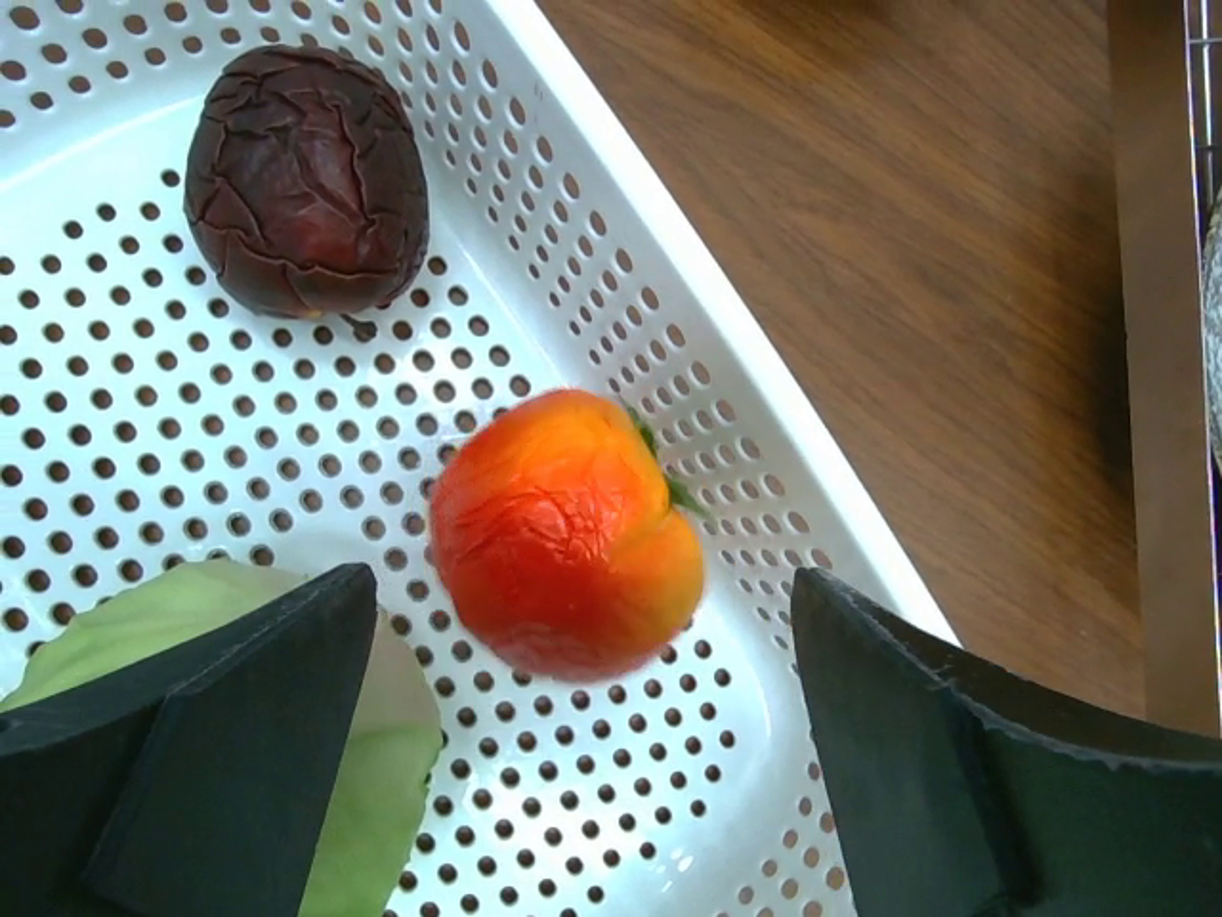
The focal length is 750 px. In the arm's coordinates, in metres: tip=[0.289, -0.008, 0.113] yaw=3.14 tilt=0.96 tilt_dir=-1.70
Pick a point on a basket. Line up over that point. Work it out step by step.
Basket: at (180, 425)
Where the gripper would land: (570, 583)
Error right in the picture ≈ -0.110 m
Error up in the picture ≈ 0.045 m
Picture right, in the arm's axes = (cos(yaw), sin(yaw)) = (cos(3.14), sin(3.14)) = (-1.000, 0.002)
Picture up, in the arm's axes = (-sin(yaw), cos(yaw)) = (-0.002, -1.000)
Move = error right × picture right + error up × picture up = -0.110 × (-1.000, 0.002) + 0.045 × (-0.002, -1.000) = (0.110, -0.045) m
Goal = tip + move = (0.289, -0.008) + (0.110, -0.045) = (0.399, -0.053) m
Distance to move = √(0.110² + (-0.045)²) = 0.119 m
Lined up before the move (within 0.02 m)? 0.119 ≥ 0.02, so no
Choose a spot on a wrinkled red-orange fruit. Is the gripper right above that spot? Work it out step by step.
Wrinkled red-orange fruit: at (308, 191)
Where the gripper would land: (570, 583)
Error right in the picture ≈ -0.062 m
Error up in the picture ≈ 0.093 m
Picture right, in the arm's axes = (cos(yaw), sin(yaw)) = (cos(3.14), sin(3.14)) = (-1.000, 0.002)
Picture up, in the arm's axes = (-sin(yaw), cos(yaw)) = (-0.002, -1.000)
Move = error right × picture right + error up × picture up = -0.062 × (-1.000, 0.002) + 0.093 × (-0.002, -1.000) = (0.062, -0.093) m
Goal = tip + move = (0.289, -0.008) + (0.062, -0.093) = (0.351, -0.101) m
Distance to move = √(0.062² + (-0.093)²) = 0.112 m
Lined up (within 0.02 m)? 0.112 ≥ 0.02, so no
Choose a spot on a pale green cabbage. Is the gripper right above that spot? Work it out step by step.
Pale green cabbage: at (375, 812)
Where the gripper would land: (570, 583)
Error right in the picture ≈ -0.041 m
Error up in the picture ≈ -0.049 m
Picture right, in the arm's axes = (cos(yaw), sin(yaw)) = (cos(3.14), sin(3.14)) = (-1.000, 0.002)
Picture up, in the arm's axes = (-sin(yaw), cos(yaw)) = (-0.002, -1.000)
Move = error right × picture right + error up × picture up = -0.041 × (-1.000, 0.002) + (-0.049) × (-0.002, -1.000) = (0.041, 0.049) m
Goal = tip + move = (0.289, -0.008) + (0.041, 0.049) = (0.330, 0.041) m
Distance to move = √(0.041² + 0.049²) = 0.064 m
Lined up (within 0.02 m)? 0.064 ≥ 0.02, so no
